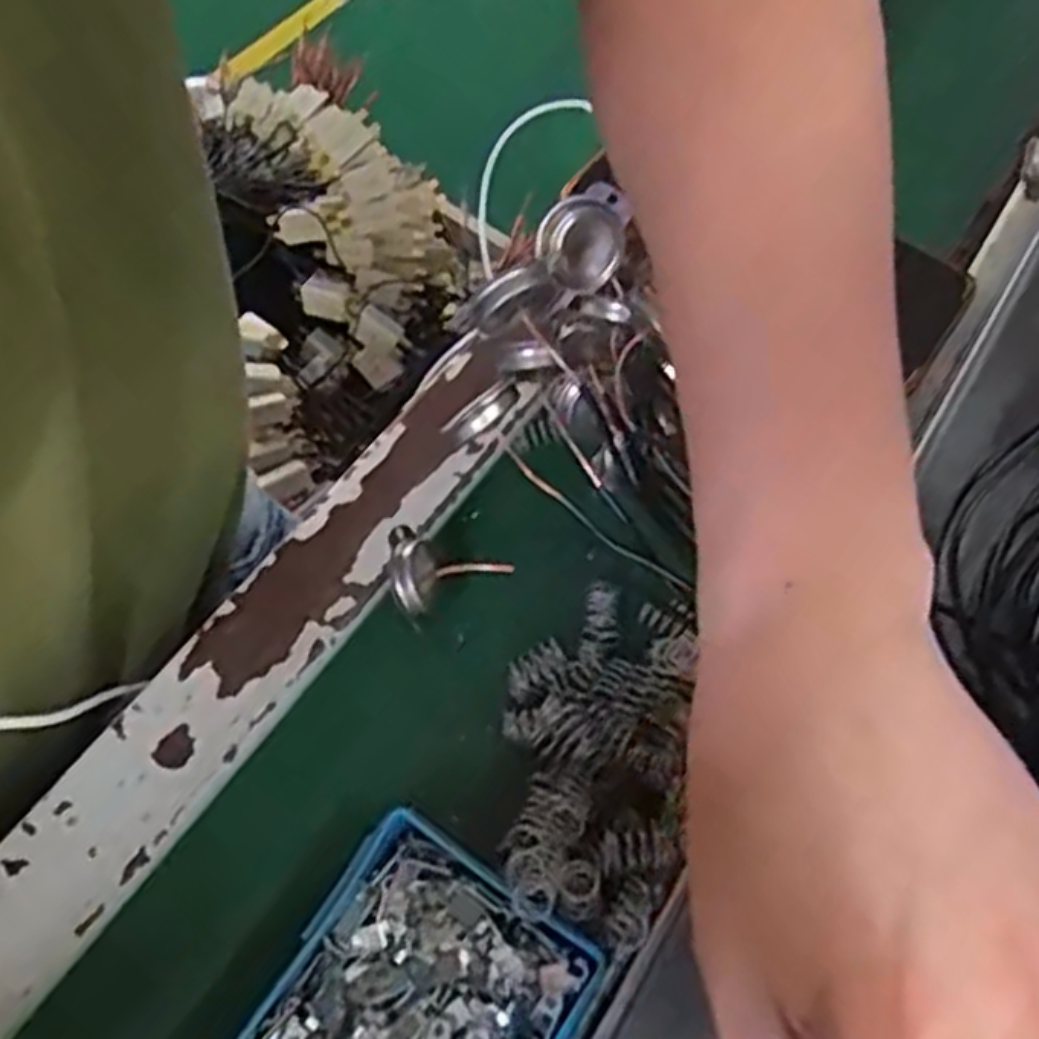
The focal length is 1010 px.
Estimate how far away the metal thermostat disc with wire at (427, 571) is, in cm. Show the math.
Edges: (391, 531), (510, 574)
Physical span ≈ 4.1 cm
Span in pixels = √((510 − 391)² + (574 − 531)²) = 127 px
Distance from the camera = focal length × physical span / span in pixels = 1010 × 4.1 / 127 = 32.6 cm
